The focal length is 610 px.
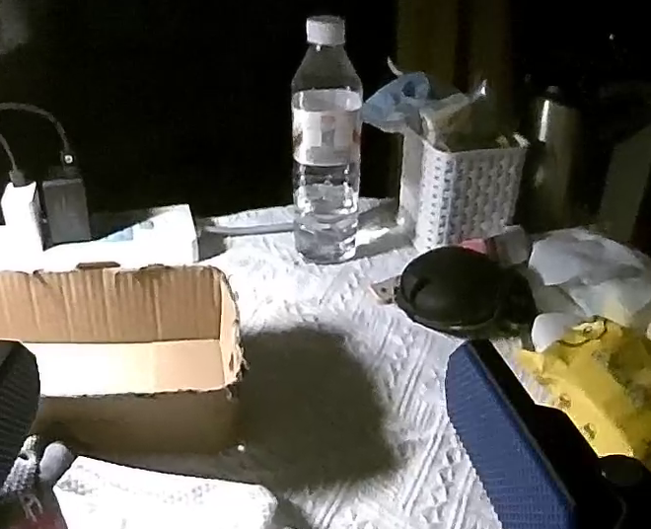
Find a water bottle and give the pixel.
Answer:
[327,156]

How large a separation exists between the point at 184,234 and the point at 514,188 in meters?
0.320

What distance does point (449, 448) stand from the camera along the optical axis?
395mm

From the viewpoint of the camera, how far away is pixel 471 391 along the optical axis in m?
0.112

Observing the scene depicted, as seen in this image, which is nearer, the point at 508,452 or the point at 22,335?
the point at 508,452

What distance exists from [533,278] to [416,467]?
0.228m

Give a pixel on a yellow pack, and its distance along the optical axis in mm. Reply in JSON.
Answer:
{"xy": [616, 403], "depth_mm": 357}

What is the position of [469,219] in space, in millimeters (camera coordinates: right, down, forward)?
(137, -40, 567)

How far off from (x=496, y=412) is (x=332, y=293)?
0.437m

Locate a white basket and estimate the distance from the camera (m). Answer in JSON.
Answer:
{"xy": [464, 186], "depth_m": 0.544}

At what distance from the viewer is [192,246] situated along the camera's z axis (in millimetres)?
557

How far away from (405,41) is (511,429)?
3.389 ft

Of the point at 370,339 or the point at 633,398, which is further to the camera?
the point at 370,339

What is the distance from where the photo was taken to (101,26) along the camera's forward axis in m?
0.755

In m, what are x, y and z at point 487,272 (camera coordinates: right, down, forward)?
(0.133, 0.009, 0.487)

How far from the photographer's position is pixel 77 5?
723 millimetres

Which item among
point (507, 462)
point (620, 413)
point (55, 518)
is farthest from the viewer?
point (620, 413)

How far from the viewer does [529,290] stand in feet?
1.704

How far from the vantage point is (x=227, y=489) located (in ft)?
1.056

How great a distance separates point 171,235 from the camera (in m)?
0.559
